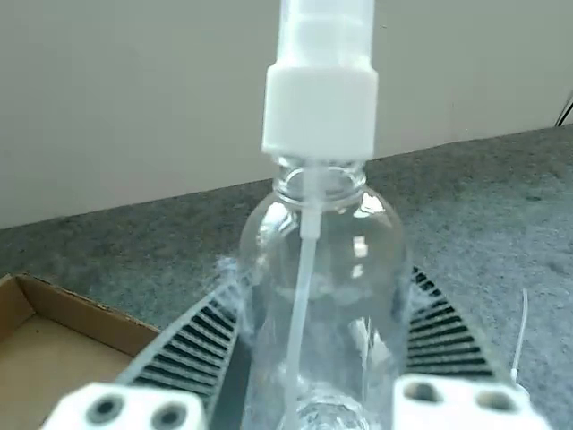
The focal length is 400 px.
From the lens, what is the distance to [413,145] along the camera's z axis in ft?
1.674

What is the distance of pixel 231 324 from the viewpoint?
0.351ft

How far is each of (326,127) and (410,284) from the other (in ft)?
0.172

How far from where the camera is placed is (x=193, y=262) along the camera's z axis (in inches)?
15.20

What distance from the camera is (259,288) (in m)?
0.106

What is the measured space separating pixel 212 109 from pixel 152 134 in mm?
62

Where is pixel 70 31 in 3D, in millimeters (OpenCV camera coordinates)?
(-170, -143, 319)

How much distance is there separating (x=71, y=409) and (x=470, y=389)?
75mm

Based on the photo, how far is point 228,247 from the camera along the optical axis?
40.3 centimetres

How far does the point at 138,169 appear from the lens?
0.399 meters

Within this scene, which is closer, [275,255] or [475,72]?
[275,255]

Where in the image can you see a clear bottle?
[322,296]

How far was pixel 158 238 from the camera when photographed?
1.357 ft

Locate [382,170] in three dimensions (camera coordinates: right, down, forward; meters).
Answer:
(0.126, -0.056, 0.529)

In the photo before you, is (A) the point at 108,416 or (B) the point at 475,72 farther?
(B) the point at 475,72

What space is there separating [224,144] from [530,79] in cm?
40.3

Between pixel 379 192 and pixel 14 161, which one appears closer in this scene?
pixel 14 161

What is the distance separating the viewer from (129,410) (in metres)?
0.075
